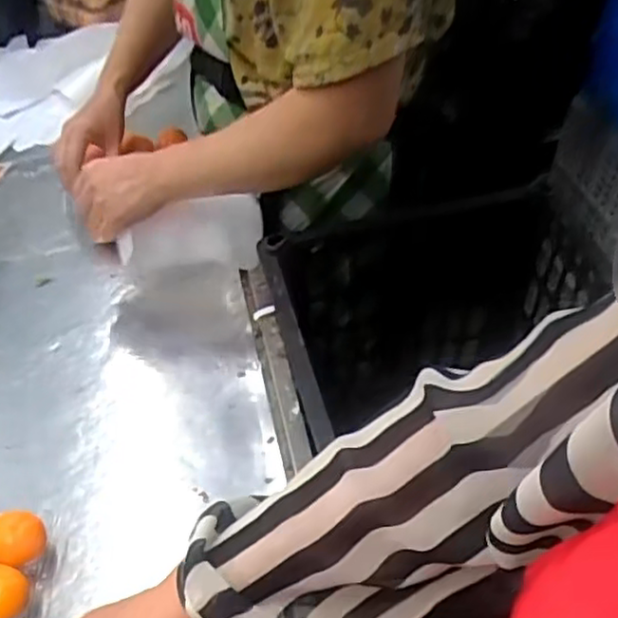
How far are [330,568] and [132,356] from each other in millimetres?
451

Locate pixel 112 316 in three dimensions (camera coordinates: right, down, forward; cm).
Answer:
(-23.1, 1.6, 80.0)

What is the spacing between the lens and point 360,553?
0.371 m

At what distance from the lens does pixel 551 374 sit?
315 mm

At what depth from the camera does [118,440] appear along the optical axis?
65.3 centimetres

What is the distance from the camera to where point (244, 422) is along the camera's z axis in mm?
667

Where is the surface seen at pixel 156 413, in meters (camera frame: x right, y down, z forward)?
(-0.160, 0.113, 0.690)

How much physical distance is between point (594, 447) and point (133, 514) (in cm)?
46.0

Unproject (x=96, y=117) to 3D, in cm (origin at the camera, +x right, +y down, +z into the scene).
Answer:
(-26.8, -22.2, 91.1)

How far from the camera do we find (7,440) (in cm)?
65.7

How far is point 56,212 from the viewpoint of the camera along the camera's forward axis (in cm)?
93.8

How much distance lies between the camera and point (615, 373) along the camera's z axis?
0.278 m

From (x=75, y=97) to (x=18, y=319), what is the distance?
18.39 inches

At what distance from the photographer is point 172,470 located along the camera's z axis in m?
0.622

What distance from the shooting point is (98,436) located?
2.168 feet
